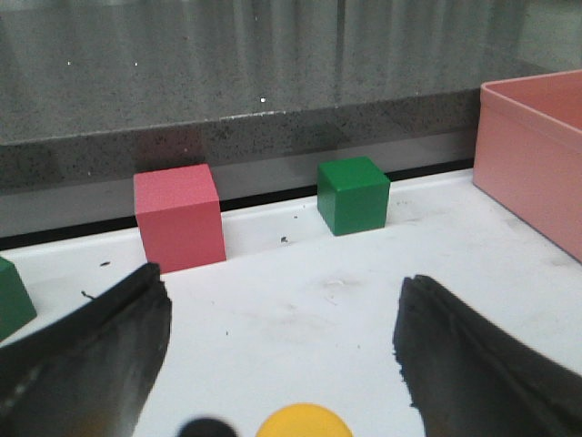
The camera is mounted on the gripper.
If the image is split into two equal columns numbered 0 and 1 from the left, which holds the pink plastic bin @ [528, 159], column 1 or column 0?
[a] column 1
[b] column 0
[a] column 1
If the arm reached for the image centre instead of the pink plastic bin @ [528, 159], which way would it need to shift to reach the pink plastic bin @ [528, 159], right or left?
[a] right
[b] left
[a] right
